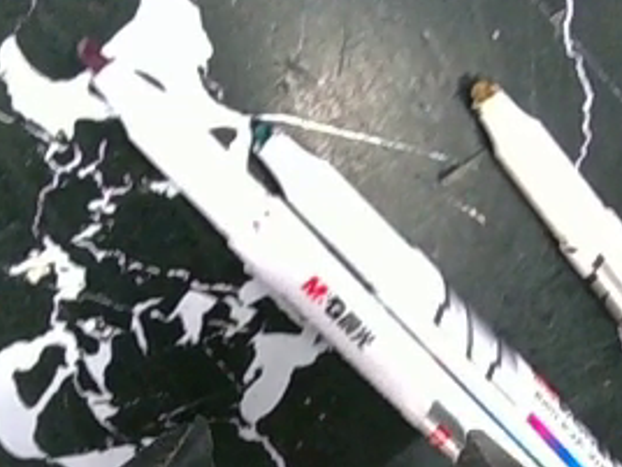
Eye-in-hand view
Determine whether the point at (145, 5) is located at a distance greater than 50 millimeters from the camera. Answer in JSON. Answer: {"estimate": true}
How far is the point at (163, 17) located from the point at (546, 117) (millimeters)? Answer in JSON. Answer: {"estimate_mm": 61}
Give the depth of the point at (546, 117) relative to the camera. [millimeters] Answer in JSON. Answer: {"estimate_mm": 145}
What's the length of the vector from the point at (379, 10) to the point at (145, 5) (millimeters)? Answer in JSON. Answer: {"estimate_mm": 33}
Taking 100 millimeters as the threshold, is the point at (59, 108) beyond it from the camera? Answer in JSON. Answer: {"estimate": true}
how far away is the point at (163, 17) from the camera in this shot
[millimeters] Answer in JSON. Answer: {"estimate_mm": 126}
